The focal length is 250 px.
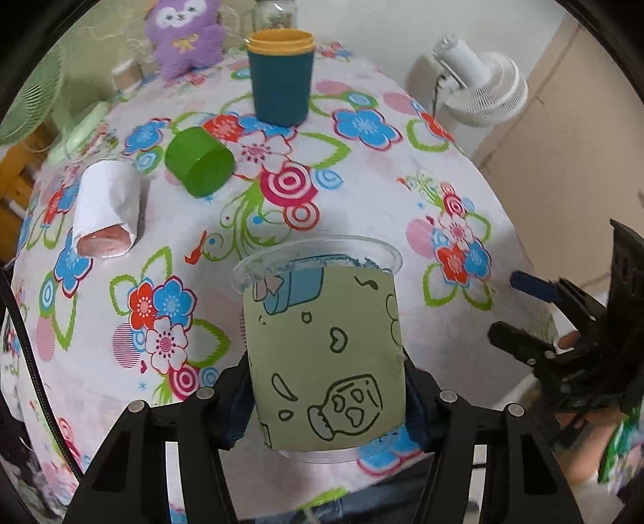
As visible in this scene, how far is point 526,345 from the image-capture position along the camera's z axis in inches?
4.49

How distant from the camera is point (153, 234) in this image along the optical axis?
18.2 cm

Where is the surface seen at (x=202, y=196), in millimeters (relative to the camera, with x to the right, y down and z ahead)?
(-109, -75, 192)

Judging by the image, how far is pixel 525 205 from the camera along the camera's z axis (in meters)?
0.819

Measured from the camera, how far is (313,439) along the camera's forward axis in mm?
63

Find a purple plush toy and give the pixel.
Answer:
(183,34)

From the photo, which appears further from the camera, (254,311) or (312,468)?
(312,468)

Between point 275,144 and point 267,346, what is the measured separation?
0.220m

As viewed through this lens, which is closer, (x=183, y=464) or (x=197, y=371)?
(x=183, y=464)

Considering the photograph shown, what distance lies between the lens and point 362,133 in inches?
9.44

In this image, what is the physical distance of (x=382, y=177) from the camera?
0.724 ft

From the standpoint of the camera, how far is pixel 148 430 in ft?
0.169

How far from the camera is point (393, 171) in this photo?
22.5 centimetres

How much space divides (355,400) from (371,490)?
15.0cm

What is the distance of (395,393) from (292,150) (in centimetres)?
22.8

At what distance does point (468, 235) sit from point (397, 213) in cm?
7.8

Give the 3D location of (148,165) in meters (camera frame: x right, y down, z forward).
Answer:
(-0.199, -0.130, 0.205)

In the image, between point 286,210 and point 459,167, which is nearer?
point 286,210
